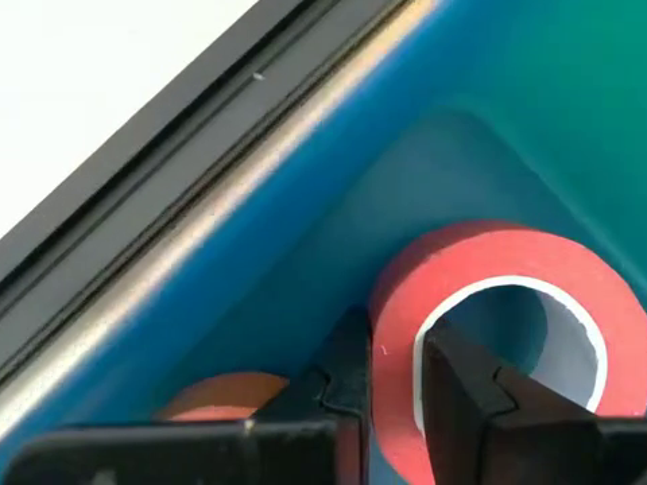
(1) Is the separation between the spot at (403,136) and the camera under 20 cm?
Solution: yes
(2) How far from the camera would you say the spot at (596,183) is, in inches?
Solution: 5 in
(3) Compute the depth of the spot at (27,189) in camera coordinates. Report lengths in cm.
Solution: 11 cm
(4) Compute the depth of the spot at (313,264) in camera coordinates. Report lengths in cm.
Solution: 11 cm
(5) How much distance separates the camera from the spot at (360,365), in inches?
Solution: 3 in
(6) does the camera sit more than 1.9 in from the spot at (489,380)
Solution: yes
